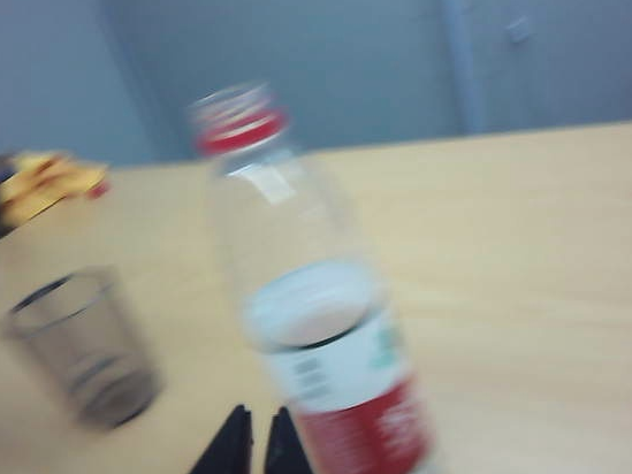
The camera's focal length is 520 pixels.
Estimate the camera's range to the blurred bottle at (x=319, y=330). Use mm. 209
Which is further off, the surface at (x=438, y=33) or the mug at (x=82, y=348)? surface at (x=438, y=33)
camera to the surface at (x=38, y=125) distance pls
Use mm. 2182
